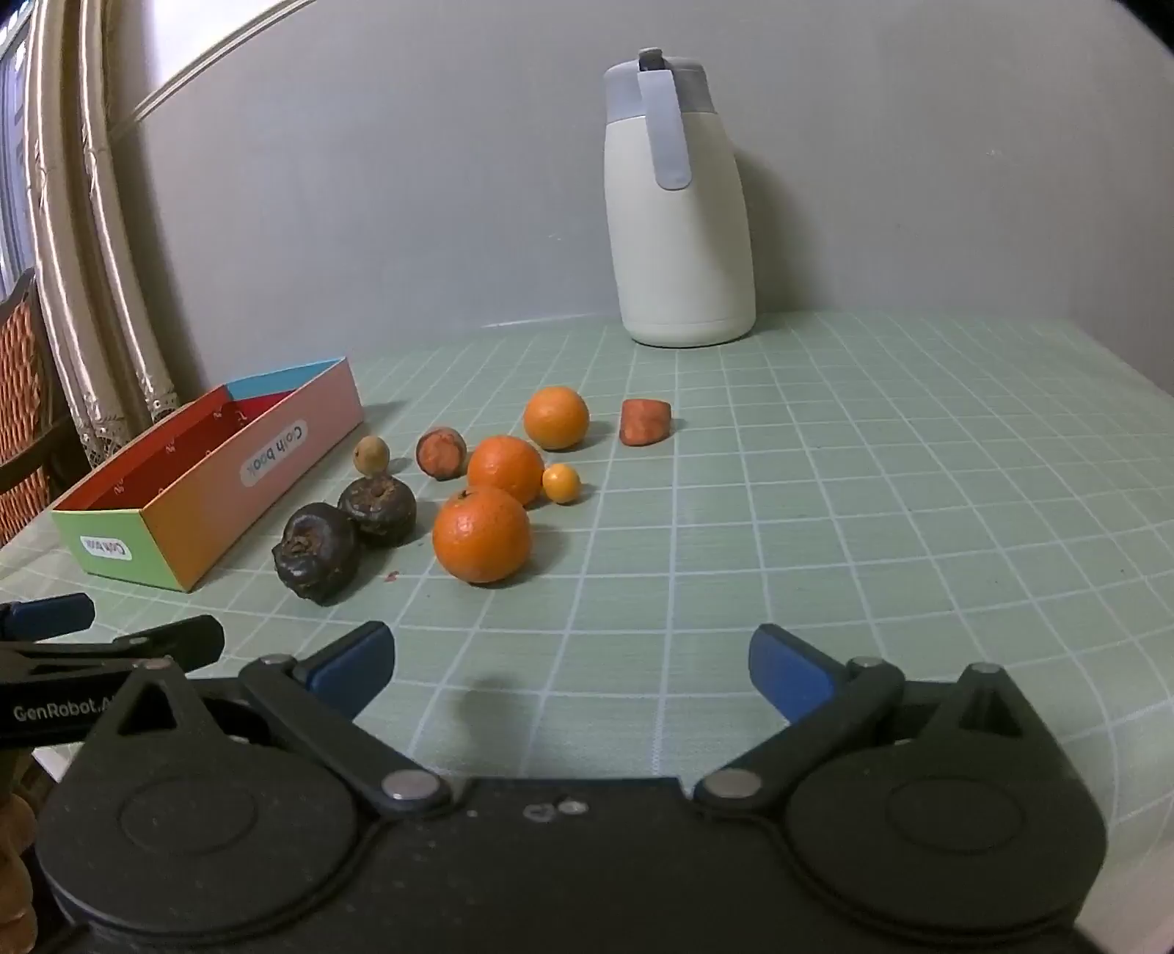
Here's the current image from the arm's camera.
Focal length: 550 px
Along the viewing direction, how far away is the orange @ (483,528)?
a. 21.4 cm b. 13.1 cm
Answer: a
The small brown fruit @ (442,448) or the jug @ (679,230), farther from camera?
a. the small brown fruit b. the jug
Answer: b
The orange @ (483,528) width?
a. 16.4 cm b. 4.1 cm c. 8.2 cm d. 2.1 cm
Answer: b
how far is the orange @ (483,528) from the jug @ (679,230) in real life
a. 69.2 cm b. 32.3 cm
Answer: b
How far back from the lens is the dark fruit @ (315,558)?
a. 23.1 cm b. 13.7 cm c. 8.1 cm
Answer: a
